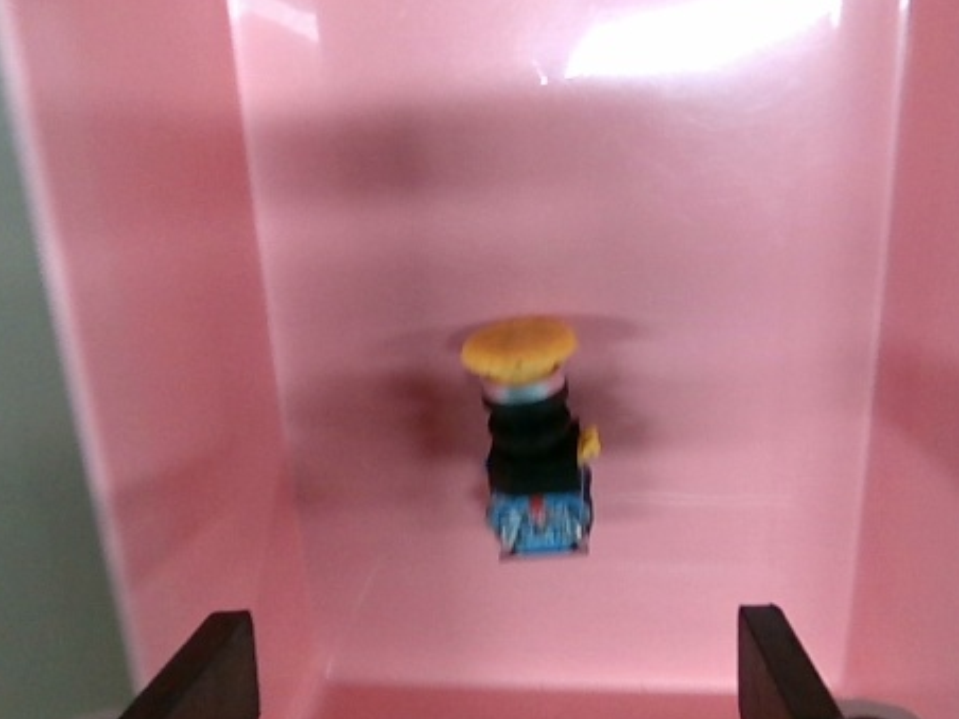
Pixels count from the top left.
Say how far the tool tip is from the pink tray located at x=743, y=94. -> Roughly 7.4 inches.
